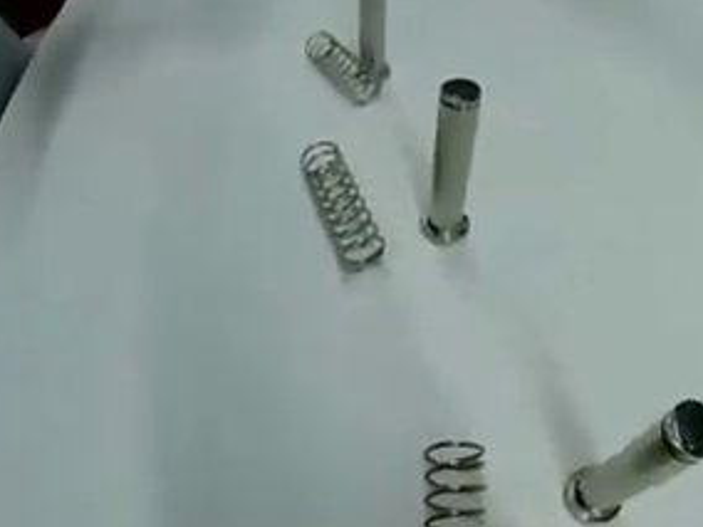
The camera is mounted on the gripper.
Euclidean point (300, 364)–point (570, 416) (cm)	8.2
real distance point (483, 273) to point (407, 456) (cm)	6.8
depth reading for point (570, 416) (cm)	13.9
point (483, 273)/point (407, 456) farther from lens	point (483, 273)
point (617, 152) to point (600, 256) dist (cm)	6.4
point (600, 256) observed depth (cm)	17.4
